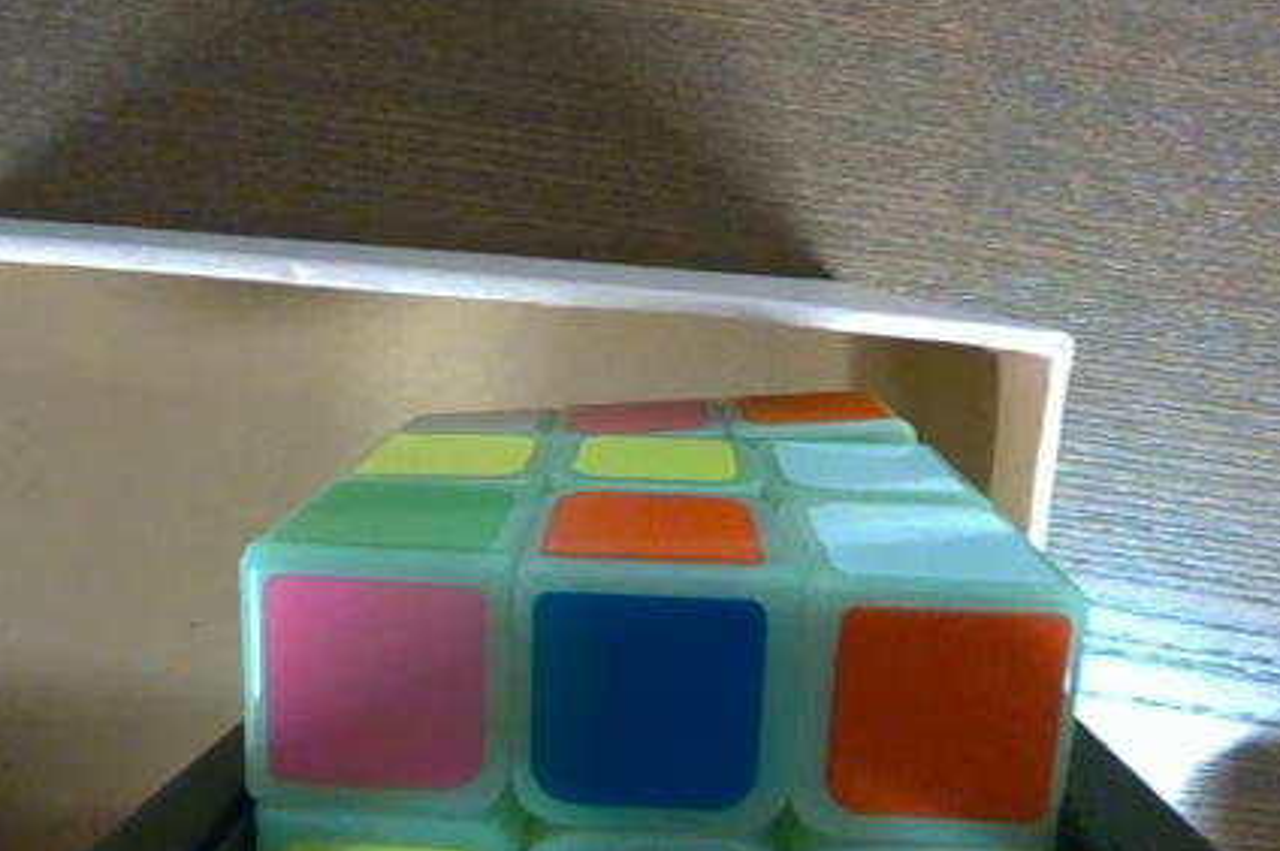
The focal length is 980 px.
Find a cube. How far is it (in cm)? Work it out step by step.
Location: (656, 571)
Opposite edges: (658, 493), (658, 828)
Size in the image = 828 − 493 = 335 px
True size ≈ 2.4 cm
Depth = focal length × true size ÷ size in the image = 980 × 2.4 ÷ 335 = 7.0 cm
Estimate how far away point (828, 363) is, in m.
0.208
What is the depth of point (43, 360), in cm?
20.4
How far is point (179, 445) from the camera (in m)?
0.207
